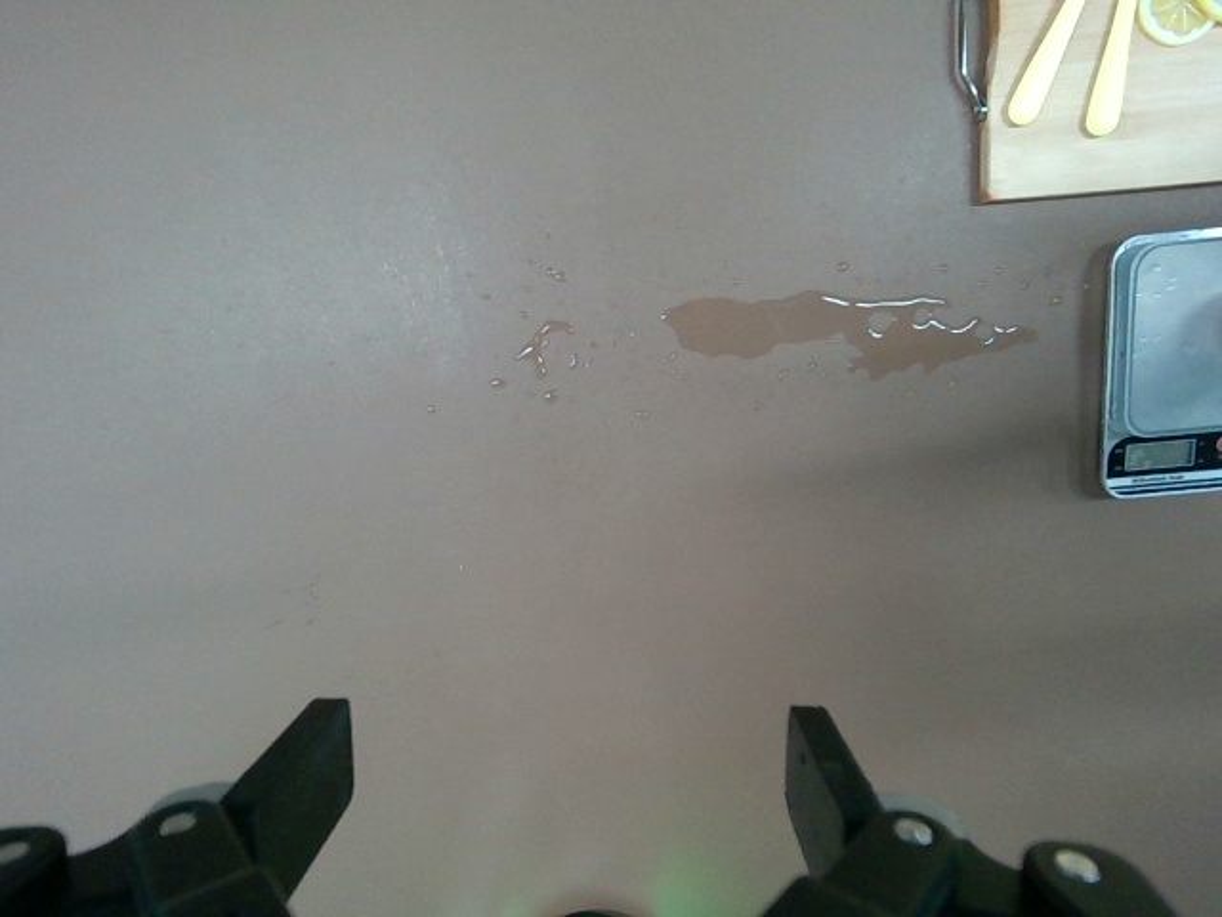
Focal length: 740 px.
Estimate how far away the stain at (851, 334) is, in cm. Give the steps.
Physical size ≈ 27.7 cm
Edges: (668, 324), (1017, 343)
Size in pixels = √((1017 − 668)² + (343 − 324)²) = 350 px
Distance = focal length × physical size / size in pixels = 740 × 27.7 / 350 = 58.6 cm
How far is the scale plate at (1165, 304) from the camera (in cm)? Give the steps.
Physical size ≈ 20.1 cm
Edges: (1161, 235), (1161, 493)
Size in pixels = 493 − 235 = 258 px
Distance = focal length × physical size / size in pixels = 740 × 20.1 / 258 = 57.7 cm
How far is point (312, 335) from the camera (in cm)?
57.9
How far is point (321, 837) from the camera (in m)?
0.13
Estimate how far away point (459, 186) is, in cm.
55.6
